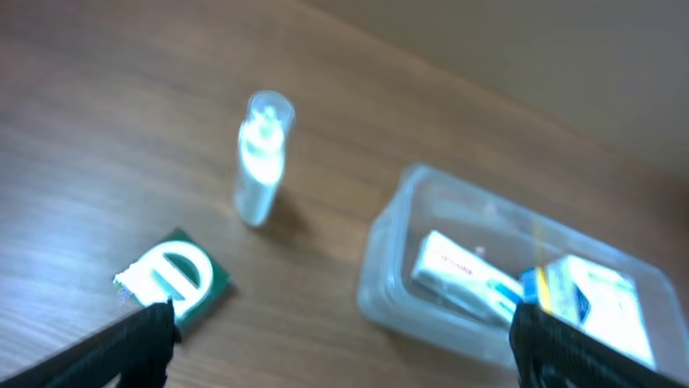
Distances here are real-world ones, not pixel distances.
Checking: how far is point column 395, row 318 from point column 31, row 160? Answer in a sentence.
My estimate is 13.6 inches.

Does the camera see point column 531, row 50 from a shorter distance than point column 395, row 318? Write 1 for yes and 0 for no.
0

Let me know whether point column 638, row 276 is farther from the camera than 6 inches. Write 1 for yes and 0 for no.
1

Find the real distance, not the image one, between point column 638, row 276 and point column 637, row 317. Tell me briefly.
Roughly 1.8 inches.

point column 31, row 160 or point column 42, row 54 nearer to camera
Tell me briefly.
Point column 31, row 160, by the look of it.

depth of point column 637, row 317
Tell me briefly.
13.5 inches, roughly.

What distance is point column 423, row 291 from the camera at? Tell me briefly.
Looks like 14.6 inches.

